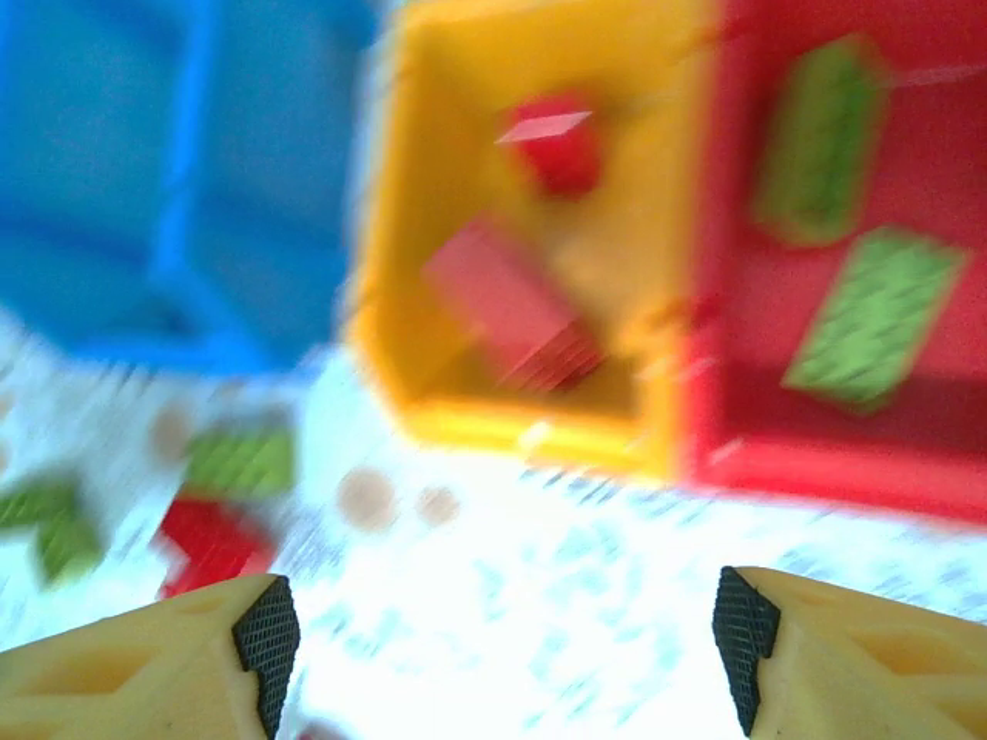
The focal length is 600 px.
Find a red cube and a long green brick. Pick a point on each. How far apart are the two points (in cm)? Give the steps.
Red cube: pixel (552, 131), depth ~ 24.5 cm
Long green brick: pixel (899, 276), depth ~ 21.7 cm
Offset across the image ~ 13.9 cm
Depth offset = 24.5 - 21.7 = 2.8 cm
Straight-line distance = sqrt(offset across the image**2 + depth offset**2) = sqrt(13.9**2 + 2.8**2) = 14.2 cm
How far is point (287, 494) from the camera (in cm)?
32.7
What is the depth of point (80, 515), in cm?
37.8
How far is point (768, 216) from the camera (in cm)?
22.4
